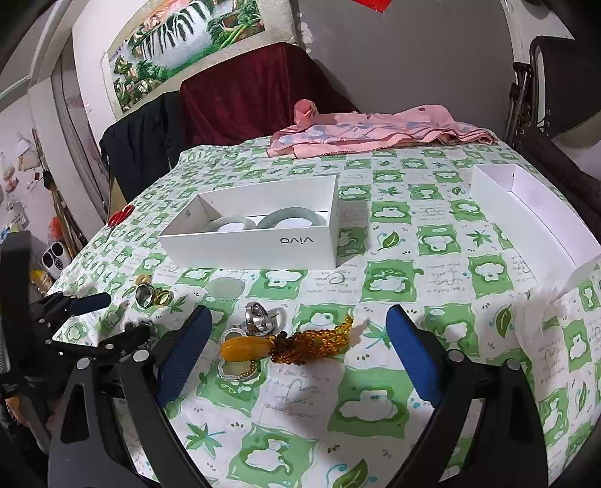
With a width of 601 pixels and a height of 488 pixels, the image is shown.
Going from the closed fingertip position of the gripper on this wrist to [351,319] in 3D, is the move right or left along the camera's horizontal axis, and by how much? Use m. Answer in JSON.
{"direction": "right", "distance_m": 0.035}

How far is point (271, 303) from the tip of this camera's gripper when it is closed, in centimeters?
5.7

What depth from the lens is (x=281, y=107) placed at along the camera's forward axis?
1.815 ft

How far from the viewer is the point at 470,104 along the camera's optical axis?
506 mm

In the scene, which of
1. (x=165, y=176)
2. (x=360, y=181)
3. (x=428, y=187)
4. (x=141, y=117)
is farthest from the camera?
(x=141, y=117)

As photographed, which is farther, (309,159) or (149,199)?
(149,199)

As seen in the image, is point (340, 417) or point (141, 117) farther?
point (141, 117)

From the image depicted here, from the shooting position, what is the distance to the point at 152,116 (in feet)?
2.41

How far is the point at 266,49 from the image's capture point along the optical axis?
0.46m

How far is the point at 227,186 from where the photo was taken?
39.7 cm

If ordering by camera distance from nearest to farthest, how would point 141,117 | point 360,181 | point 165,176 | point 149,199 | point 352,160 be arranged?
point 360,181
point 352,160
point 149,199
point 165,176
point 141,117

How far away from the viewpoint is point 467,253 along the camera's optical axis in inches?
6.59

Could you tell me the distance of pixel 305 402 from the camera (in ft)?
0.38

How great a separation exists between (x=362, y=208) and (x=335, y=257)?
0.09 m

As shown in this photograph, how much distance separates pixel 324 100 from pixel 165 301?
0.73 metres

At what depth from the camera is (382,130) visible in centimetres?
40.7

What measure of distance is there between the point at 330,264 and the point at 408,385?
4.52 inches

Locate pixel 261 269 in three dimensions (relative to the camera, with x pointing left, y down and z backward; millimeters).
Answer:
(34, 22, -213)

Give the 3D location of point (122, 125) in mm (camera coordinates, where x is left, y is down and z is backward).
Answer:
(834, -570, -742)

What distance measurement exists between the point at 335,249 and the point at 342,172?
0.19 meters

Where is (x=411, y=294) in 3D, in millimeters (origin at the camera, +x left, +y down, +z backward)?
(-84, 36, -155)

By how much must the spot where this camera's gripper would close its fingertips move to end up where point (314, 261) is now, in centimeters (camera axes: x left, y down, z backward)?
(-1.2, -2.3, -6.4)

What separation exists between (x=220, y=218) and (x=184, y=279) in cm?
10.6

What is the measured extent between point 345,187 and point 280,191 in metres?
0.10

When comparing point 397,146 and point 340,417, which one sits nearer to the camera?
point 340,417

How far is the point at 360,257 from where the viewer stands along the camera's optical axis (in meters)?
0.20

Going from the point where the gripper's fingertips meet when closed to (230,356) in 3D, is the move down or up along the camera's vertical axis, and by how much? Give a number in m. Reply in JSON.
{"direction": "down", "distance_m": 0.033}
